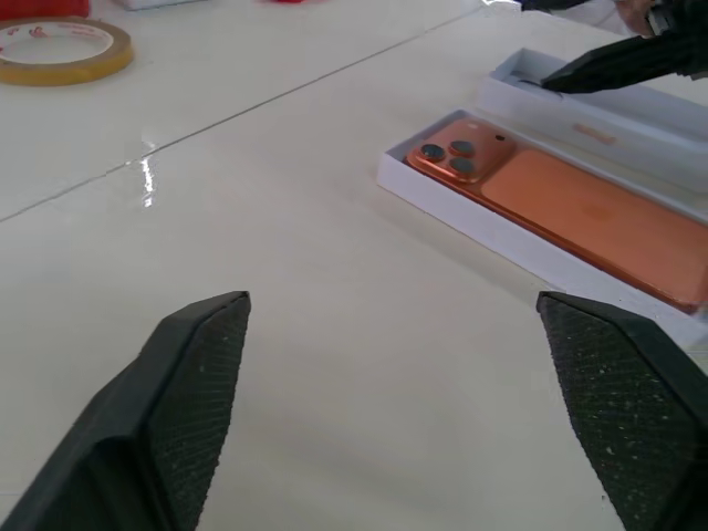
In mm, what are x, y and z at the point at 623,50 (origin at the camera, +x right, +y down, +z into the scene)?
(152, -123, 242)

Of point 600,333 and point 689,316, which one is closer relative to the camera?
point 600,333

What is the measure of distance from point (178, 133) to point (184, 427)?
0.811 feet

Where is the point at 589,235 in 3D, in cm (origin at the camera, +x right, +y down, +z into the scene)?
(11.5, -1.6, 21.1)

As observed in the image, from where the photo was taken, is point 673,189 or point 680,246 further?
point 673,189

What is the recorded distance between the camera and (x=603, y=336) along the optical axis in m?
0.076

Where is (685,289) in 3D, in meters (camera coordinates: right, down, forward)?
(0.147, 0.010, 0.191)

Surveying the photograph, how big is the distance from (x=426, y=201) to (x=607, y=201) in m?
0.099

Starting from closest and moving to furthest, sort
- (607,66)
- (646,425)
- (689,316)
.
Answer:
1. (646,425)
2. (689,316)
3. (607,66)

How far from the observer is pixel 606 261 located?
0.653 feet

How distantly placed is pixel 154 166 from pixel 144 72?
0.128 metres

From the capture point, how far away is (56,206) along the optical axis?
215mm

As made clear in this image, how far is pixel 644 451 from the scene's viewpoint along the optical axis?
6.6 centimetres

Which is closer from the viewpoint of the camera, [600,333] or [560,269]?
[600,333]

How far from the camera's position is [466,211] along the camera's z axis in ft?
0.741

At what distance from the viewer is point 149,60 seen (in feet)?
1.109

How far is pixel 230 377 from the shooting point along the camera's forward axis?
0.286 feet

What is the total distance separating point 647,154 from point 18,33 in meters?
0.475

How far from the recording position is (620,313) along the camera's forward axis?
3.07 inches

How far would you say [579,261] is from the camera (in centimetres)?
20.0

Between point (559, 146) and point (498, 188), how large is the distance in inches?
4.73

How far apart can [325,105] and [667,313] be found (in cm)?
24.5

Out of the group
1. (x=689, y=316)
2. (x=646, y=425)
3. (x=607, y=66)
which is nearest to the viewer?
(x=646, y=425)
